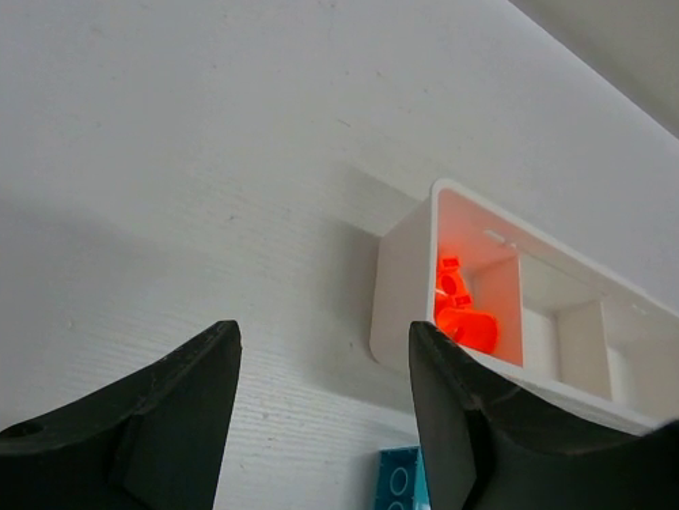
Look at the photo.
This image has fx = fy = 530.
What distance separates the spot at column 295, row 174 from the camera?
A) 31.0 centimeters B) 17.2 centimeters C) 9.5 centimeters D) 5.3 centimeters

A)

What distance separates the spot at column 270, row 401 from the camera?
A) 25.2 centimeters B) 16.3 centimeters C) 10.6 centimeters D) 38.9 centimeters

A)

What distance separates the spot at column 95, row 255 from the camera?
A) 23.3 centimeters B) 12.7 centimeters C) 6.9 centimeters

A)

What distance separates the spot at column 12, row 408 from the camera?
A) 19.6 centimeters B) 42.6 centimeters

A)

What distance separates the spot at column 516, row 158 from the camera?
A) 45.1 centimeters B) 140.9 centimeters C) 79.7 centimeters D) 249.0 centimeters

A)

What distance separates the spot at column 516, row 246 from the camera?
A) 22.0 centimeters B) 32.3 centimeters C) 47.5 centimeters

B)

